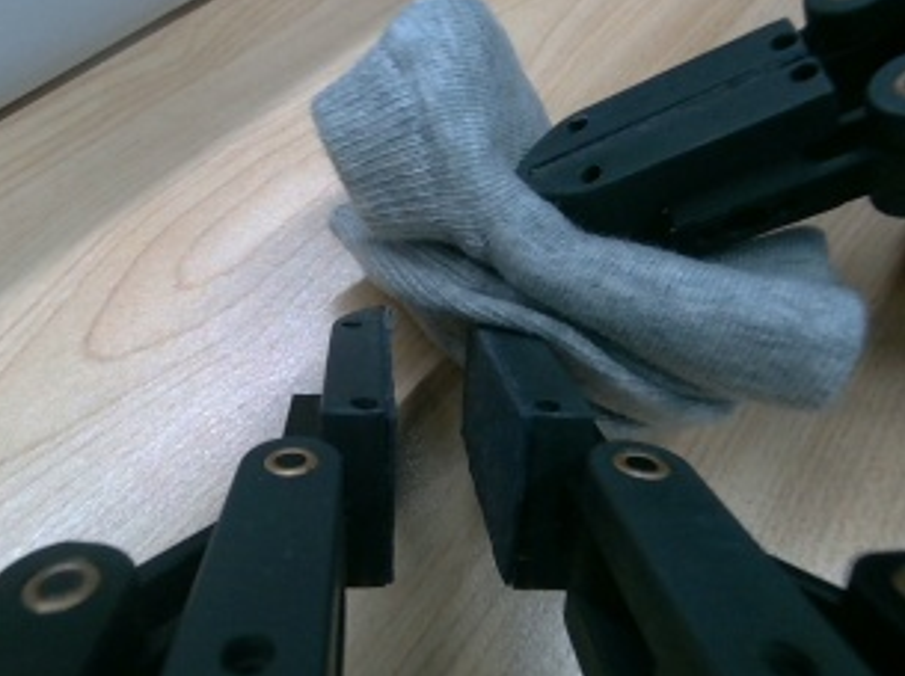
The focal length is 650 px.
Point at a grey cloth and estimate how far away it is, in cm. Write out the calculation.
Pixel: (686, 333)
Opposite edges: (331, 87), (796, 405)
Apparent size = √((796 - 331)² + (405 - 87)²) = 563 px
True size ≈ 7.2 cm
Distance from the camera = focal length × true size / apparent size = 650 × 7.2 / 563 = 8.3 cm
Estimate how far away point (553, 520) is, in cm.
7.1
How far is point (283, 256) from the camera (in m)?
0.132
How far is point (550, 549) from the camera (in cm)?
7.1
